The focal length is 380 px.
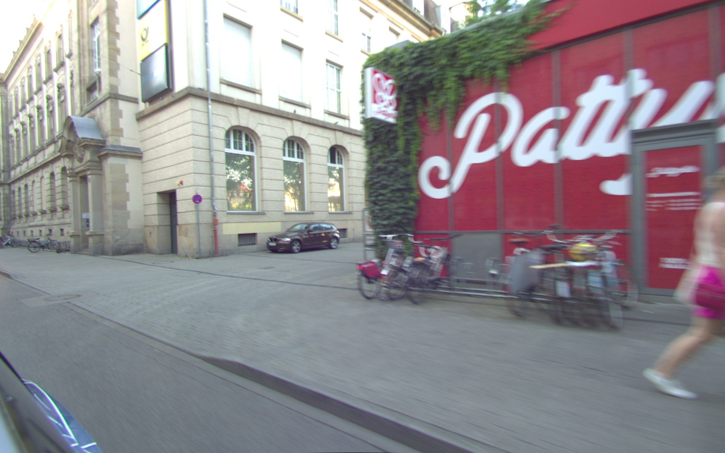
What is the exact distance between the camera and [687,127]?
549 centimetres

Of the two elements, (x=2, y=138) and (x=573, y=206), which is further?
(x=2, y=138)

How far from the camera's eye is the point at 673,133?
560 centimetres

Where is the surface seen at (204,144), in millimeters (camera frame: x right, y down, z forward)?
(-6780, -3482, 16781)

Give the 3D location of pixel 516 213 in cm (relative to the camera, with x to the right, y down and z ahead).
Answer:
(299, -22, 705)

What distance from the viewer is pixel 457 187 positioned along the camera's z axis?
25.6 ft

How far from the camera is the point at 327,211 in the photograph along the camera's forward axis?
2266cm

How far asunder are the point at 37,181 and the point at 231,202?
2522 cm

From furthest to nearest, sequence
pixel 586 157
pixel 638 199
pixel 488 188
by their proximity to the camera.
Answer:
pixel 488 188
pixel 586 157
pixel 638 199

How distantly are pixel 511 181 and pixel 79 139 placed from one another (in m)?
22.8

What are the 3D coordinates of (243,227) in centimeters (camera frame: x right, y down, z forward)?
(-548, 10, 1817)

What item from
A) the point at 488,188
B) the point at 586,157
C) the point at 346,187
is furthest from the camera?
the point at 346,187

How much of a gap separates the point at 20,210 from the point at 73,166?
2458 cm

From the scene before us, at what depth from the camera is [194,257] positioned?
53.6 feet

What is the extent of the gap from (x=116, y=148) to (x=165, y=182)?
3.59m

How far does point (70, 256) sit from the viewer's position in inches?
826

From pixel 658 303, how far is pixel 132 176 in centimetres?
2168

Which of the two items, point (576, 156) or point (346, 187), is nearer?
point (576, 156)

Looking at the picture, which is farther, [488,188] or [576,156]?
[488,188]

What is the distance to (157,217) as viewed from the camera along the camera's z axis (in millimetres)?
18960

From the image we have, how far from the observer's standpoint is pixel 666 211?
5674 millimetres

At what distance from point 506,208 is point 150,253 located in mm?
18263

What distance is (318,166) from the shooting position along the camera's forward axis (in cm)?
2215
